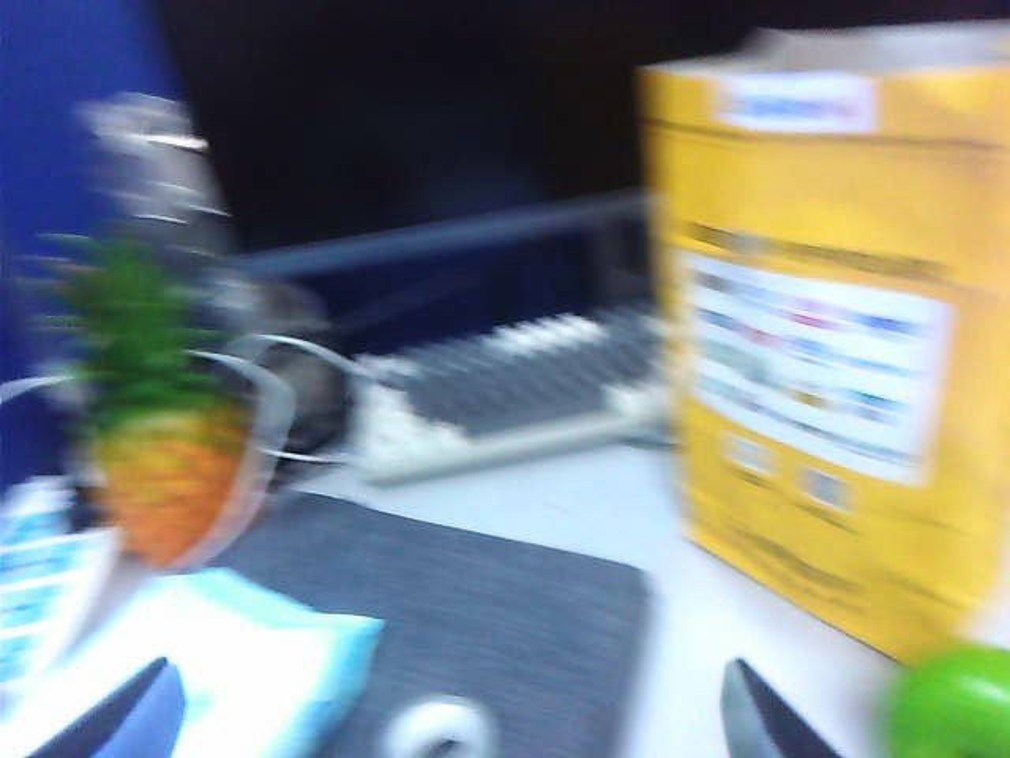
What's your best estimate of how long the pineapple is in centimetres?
Probably 19.7 cm.
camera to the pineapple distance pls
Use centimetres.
It's roughly 43.8 cm from the lens.
